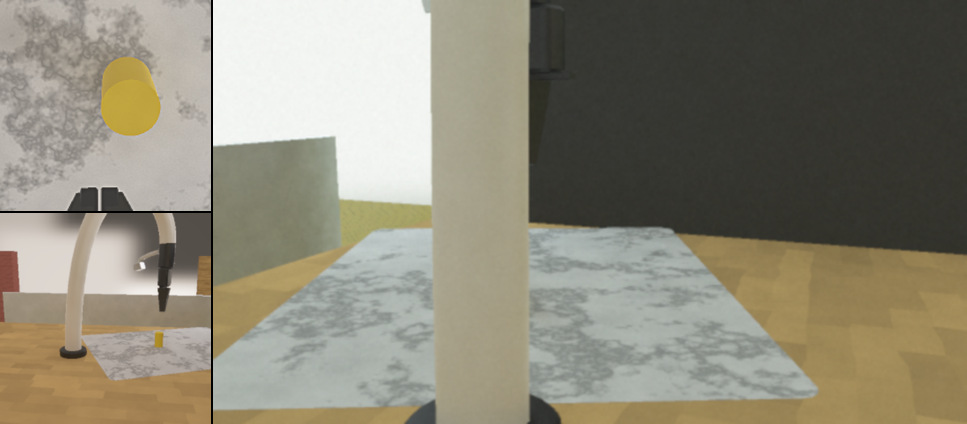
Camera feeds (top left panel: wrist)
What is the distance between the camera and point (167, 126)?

11.4 in.

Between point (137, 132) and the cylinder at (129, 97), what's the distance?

0.8 in.

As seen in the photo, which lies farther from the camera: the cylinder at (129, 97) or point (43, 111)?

Point (43, 111).

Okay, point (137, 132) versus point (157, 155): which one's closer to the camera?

Point (137, 132).

